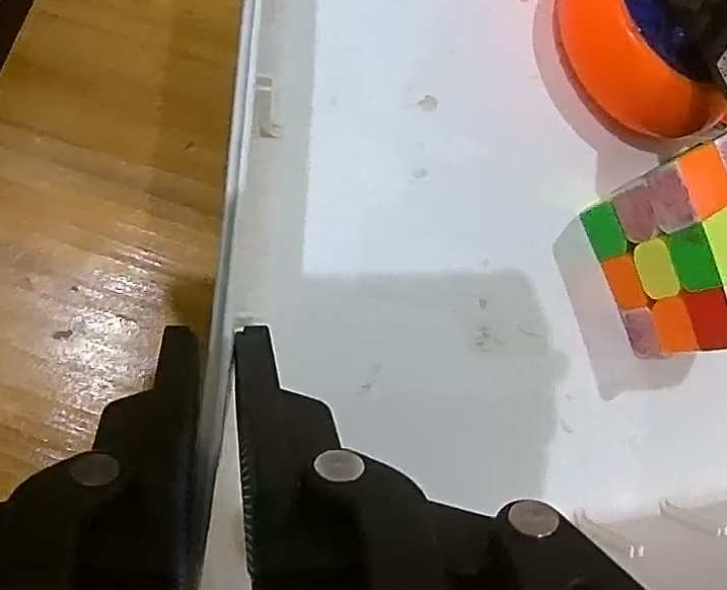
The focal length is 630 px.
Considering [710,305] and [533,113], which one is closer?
[710,305]

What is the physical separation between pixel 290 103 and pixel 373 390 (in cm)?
9.0

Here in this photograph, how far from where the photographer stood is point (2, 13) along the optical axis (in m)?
0.743

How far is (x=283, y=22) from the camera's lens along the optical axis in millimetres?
184

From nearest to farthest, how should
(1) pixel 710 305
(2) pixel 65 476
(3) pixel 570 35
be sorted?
(2) pixel 65 476 < (1) pixel 710 305 < (3) pixel 570 35

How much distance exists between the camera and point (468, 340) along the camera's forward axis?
19.0 cm

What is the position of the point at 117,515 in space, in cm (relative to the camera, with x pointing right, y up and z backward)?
(-3.1, -3.1, -7.5)

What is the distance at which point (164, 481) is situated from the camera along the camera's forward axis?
8.1 centimetres

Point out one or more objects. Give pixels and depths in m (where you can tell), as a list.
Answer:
- white plastic bin (248, 78)
- orange round toy (619, 38): 0.174 m
- colour cube (674, 255): 0.164 m

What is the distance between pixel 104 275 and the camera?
172 mm

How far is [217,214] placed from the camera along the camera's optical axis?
18.1 cm

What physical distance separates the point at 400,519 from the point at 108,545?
1.44 inches

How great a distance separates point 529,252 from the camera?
19.6cm

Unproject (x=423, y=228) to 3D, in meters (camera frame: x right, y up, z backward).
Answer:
(0.018, 0.020, -0.189)

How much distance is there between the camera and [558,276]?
19.8cm

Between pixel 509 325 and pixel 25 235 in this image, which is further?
pixel 509 325

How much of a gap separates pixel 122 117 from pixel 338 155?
0.069 meters

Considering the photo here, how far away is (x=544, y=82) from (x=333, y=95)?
7.8 cm
